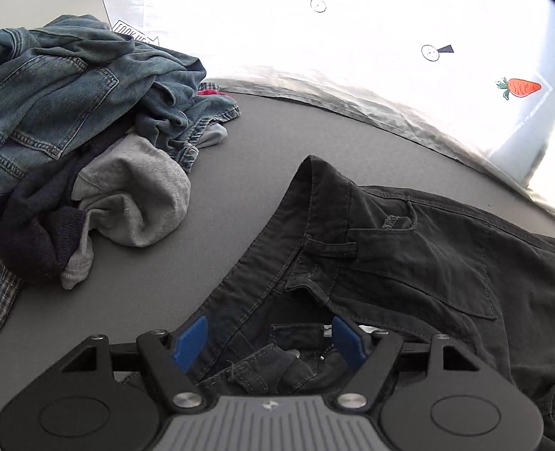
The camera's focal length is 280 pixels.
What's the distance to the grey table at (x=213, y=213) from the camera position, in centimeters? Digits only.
30.0

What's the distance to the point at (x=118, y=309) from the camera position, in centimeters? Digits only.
22.2

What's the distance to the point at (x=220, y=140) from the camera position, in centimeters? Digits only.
39.3

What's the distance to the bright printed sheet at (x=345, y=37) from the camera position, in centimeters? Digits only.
37.7

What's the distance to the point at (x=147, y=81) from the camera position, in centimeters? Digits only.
28.1

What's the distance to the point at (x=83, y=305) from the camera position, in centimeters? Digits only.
22.2

